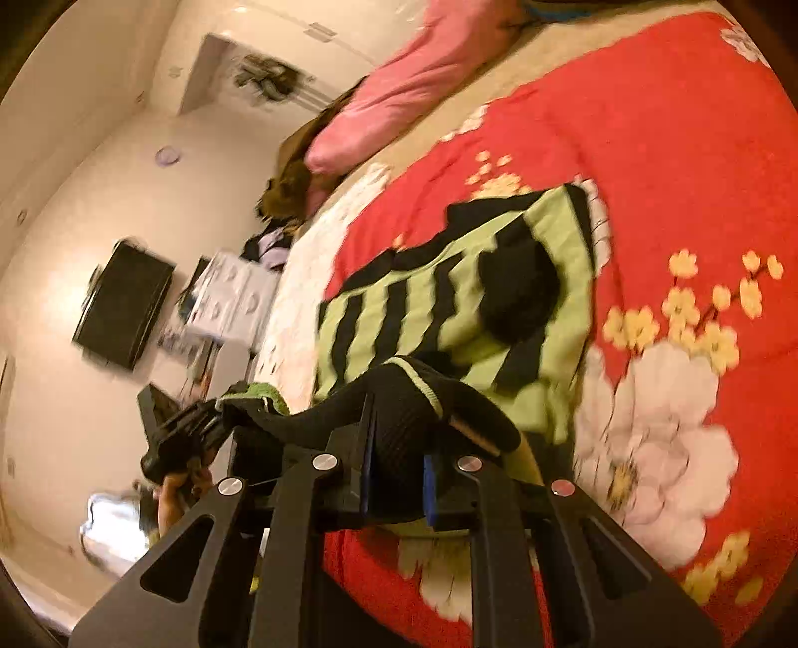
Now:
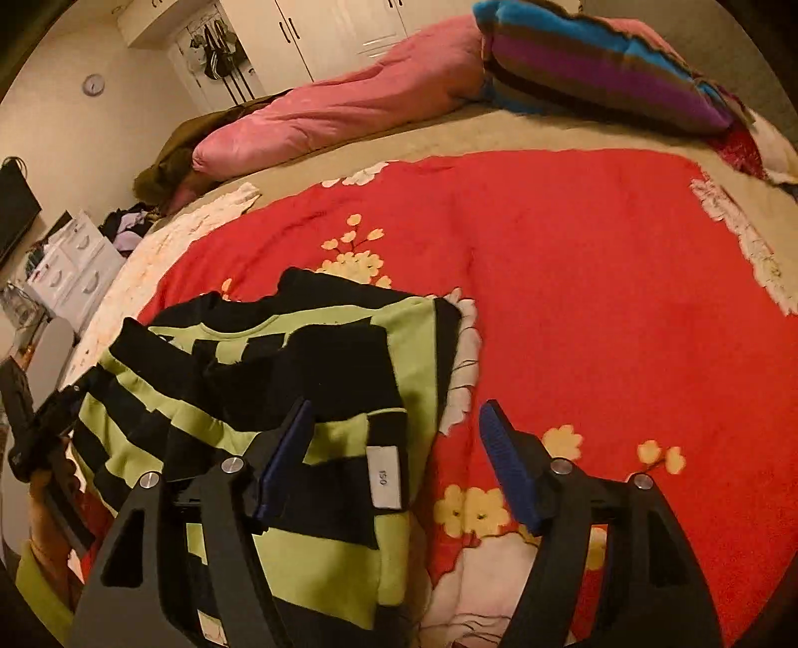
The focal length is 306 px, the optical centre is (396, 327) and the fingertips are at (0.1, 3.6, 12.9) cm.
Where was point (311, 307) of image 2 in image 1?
[477, 226]
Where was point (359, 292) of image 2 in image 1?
[509, 203]
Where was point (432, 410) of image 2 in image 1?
[586, 261]
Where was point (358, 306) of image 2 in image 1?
[511, 211]
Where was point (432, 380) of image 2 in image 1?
[579, 241]
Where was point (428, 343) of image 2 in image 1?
[569, 217]
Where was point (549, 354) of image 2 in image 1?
[657, 200]
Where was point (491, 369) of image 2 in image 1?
[619, 222]
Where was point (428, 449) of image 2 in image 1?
[590, 290]
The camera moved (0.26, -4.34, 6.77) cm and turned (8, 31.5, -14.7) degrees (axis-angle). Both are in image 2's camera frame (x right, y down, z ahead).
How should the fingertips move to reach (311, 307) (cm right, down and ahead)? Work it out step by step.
Same point in image 1: (477, 226)
Lens distortion: too large to triangulate
Estimated depth ≈ 25.0 cm
Right of the camera ≈ -7.1 cm
Down from the camera ≈ -1.7 cm
Offset = (right, down, depth) − fingertips = (-7.1, -1.7, 25.0) − (0.1, 3.6, 12.9) = (-7.2, -5.3, 12.1) cm
Between the fingers? no
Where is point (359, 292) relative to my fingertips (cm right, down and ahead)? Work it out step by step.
Same point in image 1: (509, 203)
Lens distortion: too large to triangulate
Estimated depth ≈ 24.4 cm
Right of the camera = (x − centre x) × depth ÷ focal length = (359 − 396) × 24.4 ÷ 306 = -3.0 cm
Down from the camera = (y − centre y) × depth ÷ focal length = (292 − 327) × 24.4 ÷ 306 = -2.8 cm
Offset = (right, down, depth) − fingertips = (-3.0, -2.8, 24.4) − (0.1, 3.6, 12.9) = (-3.1, -6.4, 11.5) cm
Between the fingers? no
